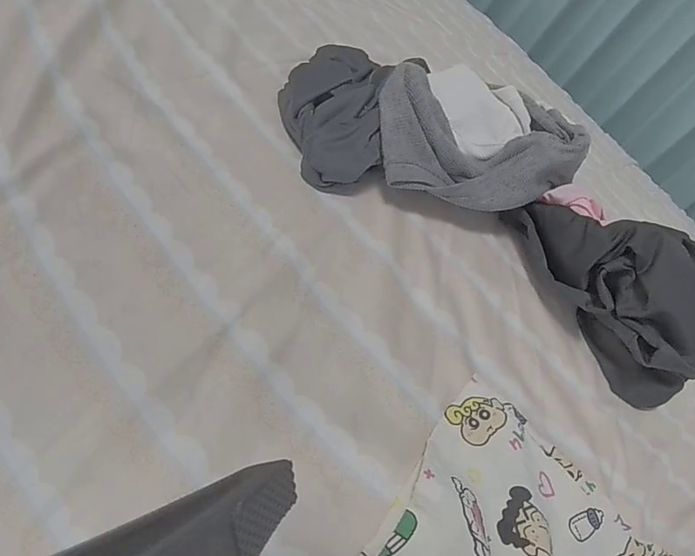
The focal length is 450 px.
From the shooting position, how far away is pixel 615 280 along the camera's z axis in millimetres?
417

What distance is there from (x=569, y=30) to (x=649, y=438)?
1.256 metres

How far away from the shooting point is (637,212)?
0.783 m

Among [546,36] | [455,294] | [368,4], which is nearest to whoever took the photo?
[455,294]

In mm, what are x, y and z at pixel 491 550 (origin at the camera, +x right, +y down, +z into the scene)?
(88, 193, 281)

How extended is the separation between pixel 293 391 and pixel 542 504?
0.681 ft

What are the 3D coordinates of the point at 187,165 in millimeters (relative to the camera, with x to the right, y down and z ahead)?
(-137, -91, 381)

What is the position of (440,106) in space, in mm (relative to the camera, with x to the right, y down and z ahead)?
(93, -185, 462)

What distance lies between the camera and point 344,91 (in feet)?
1.488

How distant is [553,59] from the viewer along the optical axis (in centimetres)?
122.6

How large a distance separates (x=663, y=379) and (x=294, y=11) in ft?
2.277

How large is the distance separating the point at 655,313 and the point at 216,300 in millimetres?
401

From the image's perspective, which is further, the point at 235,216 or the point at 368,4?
the point at 368,4

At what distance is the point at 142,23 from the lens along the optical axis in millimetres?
452

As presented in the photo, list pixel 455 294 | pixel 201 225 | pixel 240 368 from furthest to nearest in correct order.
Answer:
pixel 455 294
pixel 201 225
pixel 240 368

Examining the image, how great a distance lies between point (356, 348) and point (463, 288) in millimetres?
144

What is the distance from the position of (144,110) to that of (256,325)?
8.82 inches

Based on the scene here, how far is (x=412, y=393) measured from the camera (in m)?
0.345

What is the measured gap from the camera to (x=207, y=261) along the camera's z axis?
1.118 ft

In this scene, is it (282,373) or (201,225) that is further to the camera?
(201,225)

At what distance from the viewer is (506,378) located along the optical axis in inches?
15.43

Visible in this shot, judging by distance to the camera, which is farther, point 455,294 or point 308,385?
point 455,294

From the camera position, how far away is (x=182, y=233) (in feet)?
1.134
